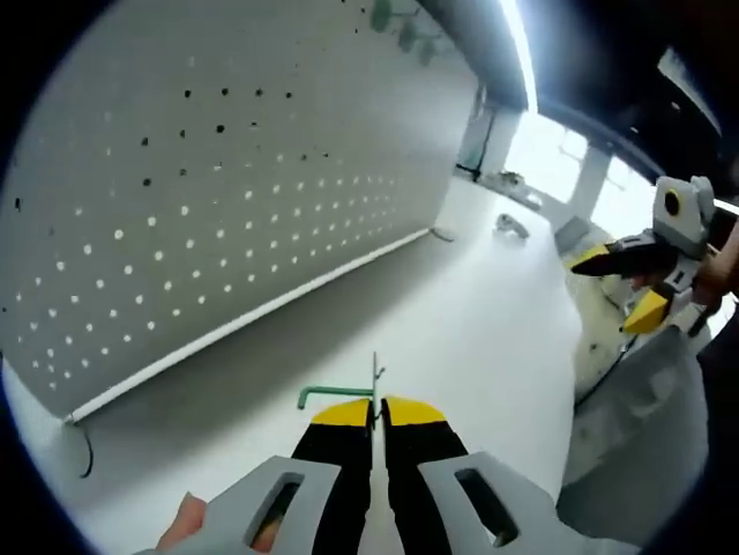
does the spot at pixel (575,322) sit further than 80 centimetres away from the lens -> no
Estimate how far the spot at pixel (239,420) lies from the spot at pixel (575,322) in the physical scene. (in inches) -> 21.7 inches
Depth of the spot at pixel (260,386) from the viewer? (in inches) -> 6.8 inches
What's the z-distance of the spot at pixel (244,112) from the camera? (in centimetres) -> 11.8 centimetres
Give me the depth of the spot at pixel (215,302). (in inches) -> 7.1 inches
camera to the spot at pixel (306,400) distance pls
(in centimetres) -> 17.5 centimetres
